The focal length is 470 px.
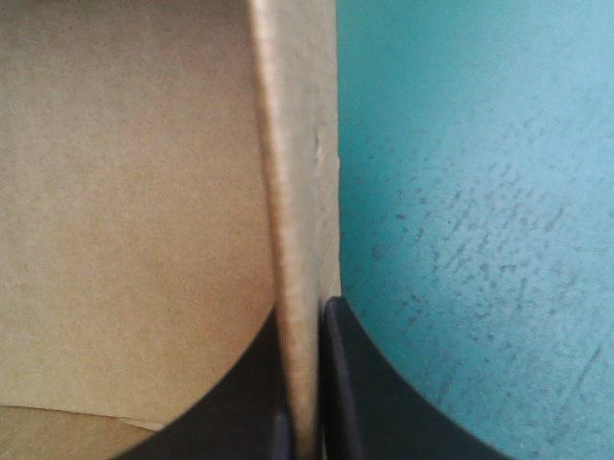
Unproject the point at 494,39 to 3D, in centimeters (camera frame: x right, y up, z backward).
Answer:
(10.8, 9.6, -27.3)

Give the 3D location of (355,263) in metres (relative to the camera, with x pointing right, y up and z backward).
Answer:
(0.028, -0.031, -0.269)

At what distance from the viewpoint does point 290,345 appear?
0.304 feet

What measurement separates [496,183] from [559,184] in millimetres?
30

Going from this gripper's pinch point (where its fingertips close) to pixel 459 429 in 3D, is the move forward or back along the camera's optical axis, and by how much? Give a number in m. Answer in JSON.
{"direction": "back", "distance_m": 0.054}

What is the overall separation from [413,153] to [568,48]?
0.324 ft

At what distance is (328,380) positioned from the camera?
0.312ft

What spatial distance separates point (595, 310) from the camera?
9.20 inches

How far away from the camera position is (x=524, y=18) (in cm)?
27.1

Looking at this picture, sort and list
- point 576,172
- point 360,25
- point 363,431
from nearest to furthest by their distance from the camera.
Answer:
point 363,431 < point 576,172 < point 360,25

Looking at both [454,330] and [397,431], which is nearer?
[397,431]

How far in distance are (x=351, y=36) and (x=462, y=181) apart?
11.5 cm

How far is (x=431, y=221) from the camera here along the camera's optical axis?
10.38 inches

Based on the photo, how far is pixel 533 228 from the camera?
0.812ft

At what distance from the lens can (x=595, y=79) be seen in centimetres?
25.4

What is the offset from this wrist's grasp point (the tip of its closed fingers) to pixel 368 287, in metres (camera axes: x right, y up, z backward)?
(0.034, -0.013, -0.142)

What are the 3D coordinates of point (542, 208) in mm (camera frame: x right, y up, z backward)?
(123, 0, -248)

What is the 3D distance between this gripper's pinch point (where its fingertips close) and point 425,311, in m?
0.148

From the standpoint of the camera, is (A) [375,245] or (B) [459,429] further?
(A) [375,245]

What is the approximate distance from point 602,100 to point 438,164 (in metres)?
0.088

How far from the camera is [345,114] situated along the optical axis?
288 millimetres

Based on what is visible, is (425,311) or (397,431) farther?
(425,311)

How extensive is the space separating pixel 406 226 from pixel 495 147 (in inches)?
2.55

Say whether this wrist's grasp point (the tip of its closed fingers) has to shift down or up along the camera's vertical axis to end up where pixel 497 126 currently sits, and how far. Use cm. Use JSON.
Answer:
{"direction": "up", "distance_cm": 7.7}

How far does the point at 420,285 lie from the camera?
0.844 ft

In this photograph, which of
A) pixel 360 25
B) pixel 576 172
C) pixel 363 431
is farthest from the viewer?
pixel 360 25

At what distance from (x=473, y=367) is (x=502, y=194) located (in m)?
0.092
